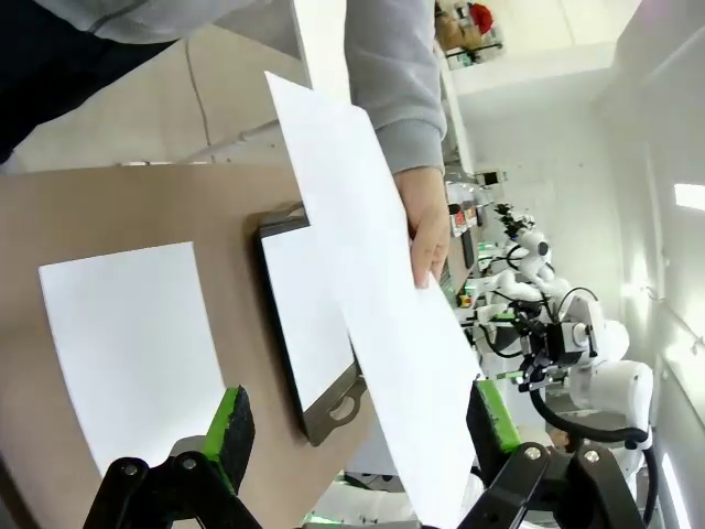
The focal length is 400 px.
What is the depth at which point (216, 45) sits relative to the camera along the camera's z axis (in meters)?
1.888

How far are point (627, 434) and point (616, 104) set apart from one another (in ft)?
13.781

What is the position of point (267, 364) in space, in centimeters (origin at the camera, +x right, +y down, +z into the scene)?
(-12.6, 14.9, 58.4)

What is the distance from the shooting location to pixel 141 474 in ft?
0.262

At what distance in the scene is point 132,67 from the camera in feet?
1.519

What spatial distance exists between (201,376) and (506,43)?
449.8 cm

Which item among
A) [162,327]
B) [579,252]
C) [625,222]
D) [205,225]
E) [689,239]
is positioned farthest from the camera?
[579,252]

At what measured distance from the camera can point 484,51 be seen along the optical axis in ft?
11.640

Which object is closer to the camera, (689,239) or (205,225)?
(205,225)

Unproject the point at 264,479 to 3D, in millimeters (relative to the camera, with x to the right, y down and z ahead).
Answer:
(-129, 324, 533)

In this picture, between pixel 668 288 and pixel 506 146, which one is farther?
pixel 506 146

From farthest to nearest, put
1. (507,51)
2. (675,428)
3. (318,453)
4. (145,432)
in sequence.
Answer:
(507,51) > (675,428) > (318,453) > (145,432)

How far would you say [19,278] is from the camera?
10.64 inches

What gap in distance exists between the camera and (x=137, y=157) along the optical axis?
1.411 metres

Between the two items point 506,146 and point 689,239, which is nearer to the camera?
point 689,239

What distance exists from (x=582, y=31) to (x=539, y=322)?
13.885 feet

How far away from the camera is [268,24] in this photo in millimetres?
2324

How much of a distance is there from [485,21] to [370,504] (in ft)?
13.897

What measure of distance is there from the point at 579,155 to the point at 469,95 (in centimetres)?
194.6

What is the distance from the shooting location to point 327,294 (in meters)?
0.761

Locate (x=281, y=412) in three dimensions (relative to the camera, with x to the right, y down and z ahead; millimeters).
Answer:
(-109, 233, 597)

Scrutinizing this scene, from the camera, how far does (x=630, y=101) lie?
2954mm

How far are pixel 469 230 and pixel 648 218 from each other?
2.380 m
